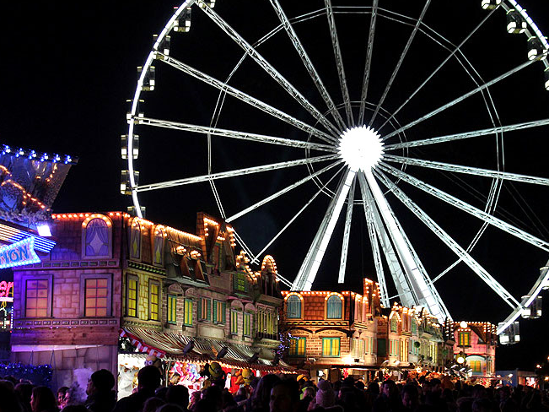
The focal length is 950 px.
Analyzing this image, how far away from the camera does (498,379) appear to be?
7843cm

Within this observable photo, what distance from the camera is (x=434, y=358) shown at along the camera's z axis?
66.3 metres

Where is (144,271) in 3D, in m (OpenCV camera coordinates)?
(-4.16, 2.09, 30.59)

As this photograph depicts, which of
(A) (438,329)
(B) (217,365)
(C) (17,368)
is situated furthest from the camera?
(A) (438,329)

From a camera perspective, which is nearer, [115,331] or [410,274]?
[115,331]

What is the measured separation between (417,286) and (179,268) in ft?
34.2

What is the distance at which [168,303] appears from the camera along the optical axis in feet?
105

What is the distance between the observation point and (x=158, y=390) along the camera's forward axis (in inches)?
389

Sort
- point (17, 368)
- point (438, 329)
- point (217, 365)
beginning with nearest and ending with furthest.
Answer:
point (17, 368), point (217, 365), point (438, 329)

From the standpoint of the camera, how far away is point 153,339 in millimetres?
30120

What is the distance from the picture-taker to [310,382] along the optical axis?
62.1 feet

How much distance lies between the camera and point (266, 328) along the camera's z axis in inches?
1624

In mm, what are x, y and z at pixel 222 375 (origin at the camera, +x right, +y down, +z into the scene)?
(-1827, 5912, 33477)

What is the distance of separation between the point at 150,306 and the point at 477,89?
13070 mm

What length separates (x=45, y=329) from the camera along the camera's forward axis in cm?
2967

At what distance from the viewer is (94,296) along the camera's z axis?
96.4ft

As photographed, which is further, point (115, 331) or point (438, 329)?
point (438, 329)

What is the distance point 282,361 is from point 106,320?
14.0 meters

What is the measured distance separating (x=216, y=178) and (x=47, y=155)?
8869 millimetres

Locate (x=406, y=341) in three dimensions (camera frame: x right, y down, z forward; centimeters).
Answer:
(777, 799, 5627)

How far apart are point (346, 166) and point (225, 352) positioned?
8.09m

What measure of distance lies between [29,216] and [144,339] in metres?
7.62
